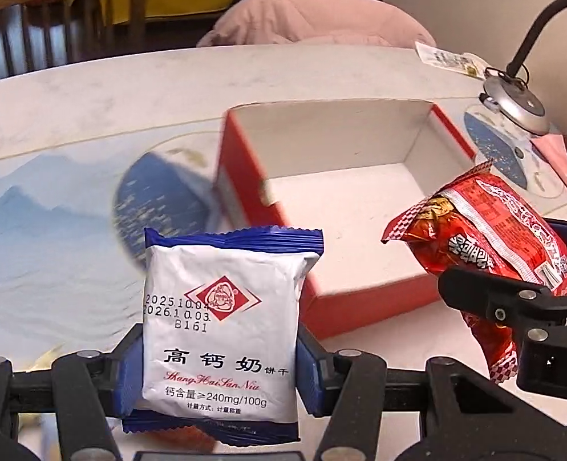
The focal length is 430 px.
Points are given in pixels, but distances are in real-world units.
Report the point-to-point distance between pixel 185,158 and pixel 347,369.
About 0.426 m
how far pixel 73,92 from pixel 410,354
About 0.536 m
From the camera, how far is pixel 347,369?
About 0.104 m
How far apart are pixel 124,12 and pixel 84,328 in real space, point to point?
About 1.848 m
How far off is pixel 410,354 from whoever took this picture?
About 0.405 m
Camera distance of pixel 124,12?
About 1.712 m
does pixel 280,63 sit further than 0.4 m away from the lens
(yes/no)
Yes
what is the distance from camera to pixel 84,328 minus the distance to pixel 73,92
About -0.181 m
